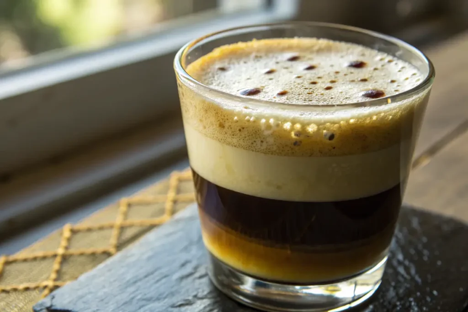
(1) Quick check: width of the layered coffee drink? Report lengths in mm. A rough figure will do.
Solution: 77
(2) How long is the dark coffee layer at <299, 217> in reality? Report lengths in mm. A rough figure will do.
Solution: 62
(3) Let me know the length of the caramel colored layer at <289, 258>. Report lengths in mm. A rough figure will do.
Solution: 57
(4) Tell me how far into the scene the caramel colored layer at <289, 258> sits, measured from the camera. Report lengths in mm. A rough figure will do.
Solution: 254
